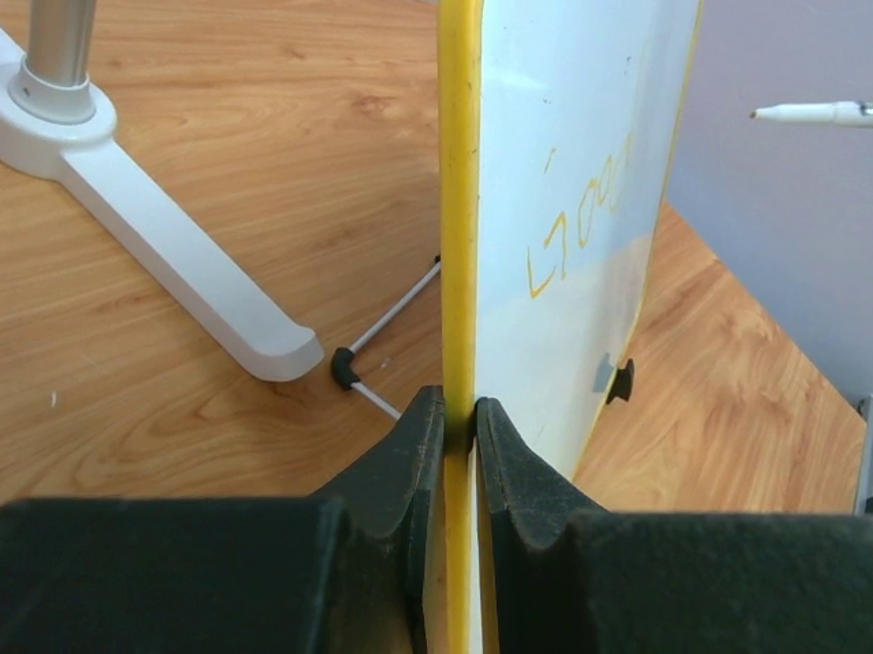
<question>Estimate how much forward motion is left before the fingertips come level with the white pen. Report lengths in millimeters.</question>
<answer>133</answer>
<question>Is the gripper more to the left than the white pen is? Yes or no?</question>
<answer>yes</answer>
